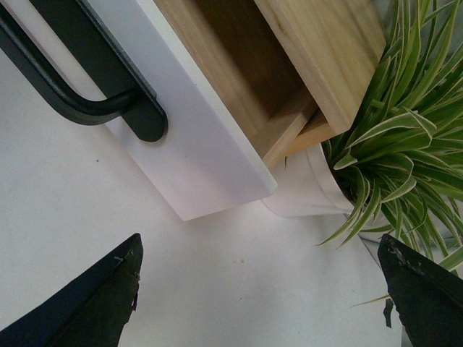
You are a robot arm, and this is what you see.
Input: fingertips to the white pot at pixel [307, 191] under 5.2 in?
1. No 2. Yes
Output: 1.
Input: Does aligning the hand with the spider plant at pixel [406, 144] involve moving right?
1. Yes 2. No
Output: 1.
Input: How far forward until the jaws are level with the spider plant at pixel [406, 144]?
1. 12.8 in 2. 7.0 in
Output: 2.
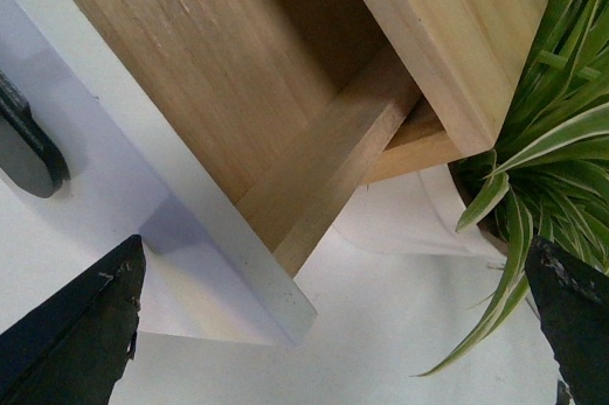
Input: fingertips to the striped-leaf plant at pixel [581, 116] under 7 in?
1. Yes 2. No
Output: 1.
